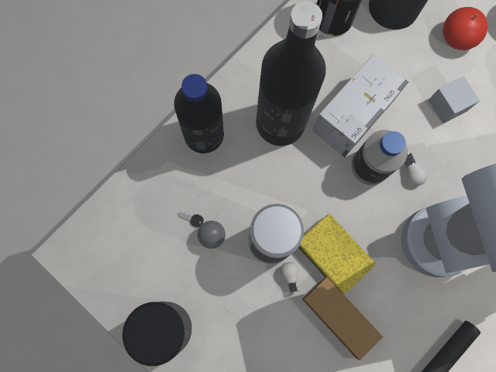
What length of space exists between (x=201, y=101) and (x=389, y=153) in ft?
0.808

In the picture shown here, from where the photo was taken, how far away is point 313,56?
55.7cm

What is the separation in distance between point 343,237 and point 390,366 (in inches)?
7.43

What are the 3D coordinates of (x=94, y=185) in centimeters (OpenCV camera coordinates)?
(-41.9, -0.1, 139.9)

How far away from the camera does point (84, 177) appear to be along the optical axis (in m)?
1.403

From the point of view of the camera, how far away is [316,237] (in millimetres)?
722

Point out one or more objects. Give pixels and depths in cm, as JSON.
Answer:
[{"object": "ball", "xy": [211, 234], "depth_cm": 70.5}]

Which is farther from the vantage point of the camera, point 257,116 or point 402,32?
point 402,32

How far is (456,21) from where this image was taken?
0.770 metres

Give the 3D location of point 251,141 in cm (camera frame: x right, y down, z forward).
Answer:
(0.5, -6.7, 77.7)

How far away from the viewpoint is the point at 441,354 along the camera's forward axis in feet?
2.282

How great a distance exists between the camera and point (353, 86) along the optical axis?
723 millimetres

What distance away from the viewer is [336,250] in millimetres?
718

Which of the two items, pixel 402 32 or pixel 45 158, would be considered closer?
pixel 402 32

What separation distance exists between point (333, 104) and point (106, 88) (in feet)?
3.032

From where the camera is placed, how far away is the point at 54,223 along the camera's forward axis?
1.374 m

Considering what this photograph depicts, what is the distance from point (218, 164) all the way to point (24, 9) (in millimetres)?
1079

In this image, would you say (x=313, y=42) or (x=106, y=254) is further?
(x=106, y=254)
